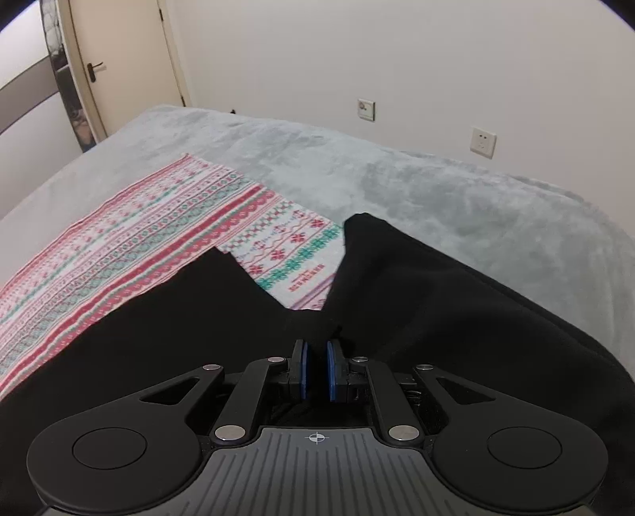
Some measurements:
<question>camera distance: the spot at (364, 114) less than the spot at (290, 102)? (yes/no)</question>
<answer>Yes</answer>
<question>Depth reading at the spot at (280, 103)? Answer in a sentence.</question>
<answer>Looking through the camera, the spot at (280, 103) is about 137.1 centimeters away.</answer>
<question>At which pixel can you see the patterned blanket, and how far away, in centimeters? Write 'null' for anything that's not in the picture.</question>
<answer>(131, 254), 30.9 centimeters</answer>
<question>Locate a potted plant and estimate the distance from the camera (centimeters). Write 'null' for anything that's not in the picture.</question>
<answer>null</answer>
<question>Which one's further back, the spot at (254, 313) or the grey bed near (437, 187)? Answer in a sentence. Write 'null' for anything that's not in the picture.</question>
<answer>Given the spot at (254, 313) and the grey bed near (437, 187), the farther one from the lens is the grey bed near (437, 187).</answer>
